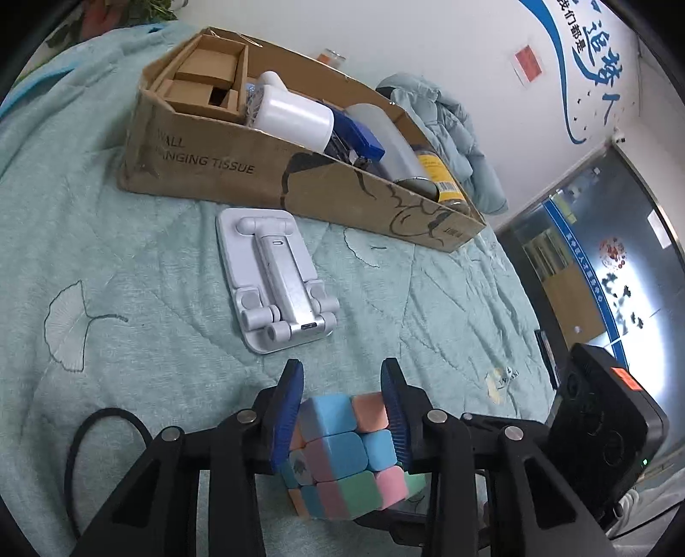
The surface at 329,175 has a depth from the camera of 19.3 cm.
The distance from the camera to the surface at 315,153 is 16.9 cm.
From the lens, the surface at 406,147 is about 25.7 cm away.
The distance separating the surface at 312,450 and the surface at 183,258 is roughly 13.8 cm.
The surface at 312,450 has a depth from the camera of 10.4 cm.
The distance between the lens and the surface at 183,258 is 14.8 cm.
